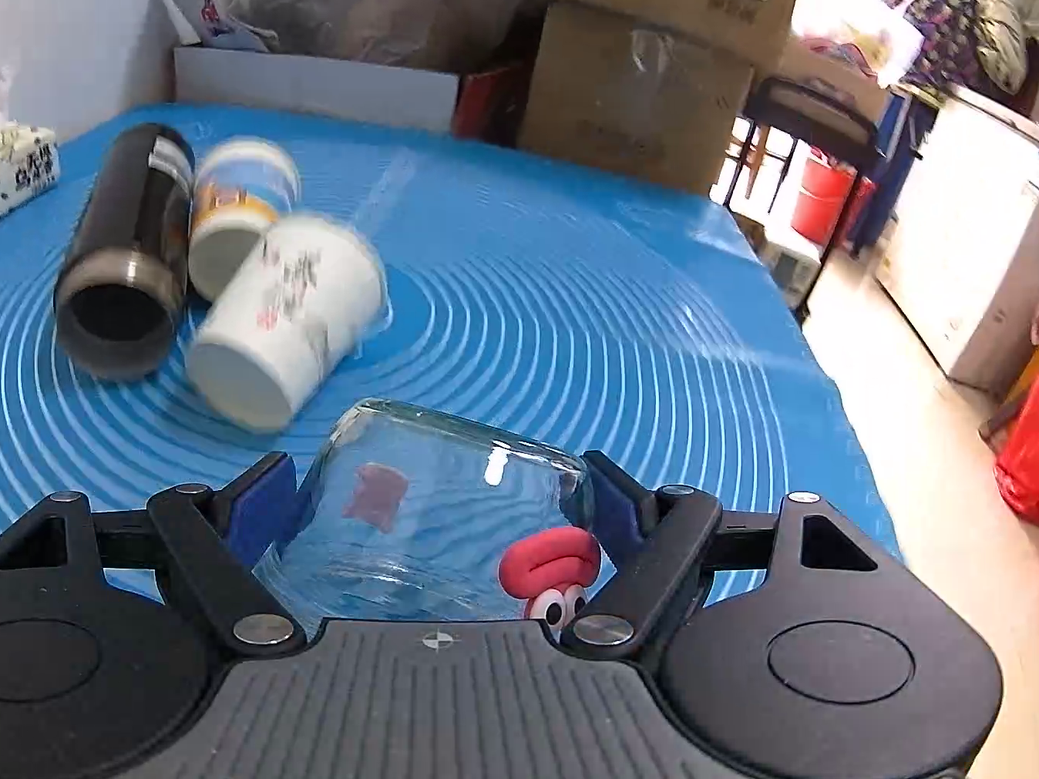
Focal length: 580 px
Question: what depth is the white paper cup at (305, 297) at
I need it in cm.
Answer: around 22.5 centimetres

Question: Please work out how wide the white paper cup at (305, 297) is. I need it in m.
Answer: around 0.056 metres

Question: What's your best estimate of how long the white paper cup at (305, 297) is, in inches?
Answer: around 3.8 inches

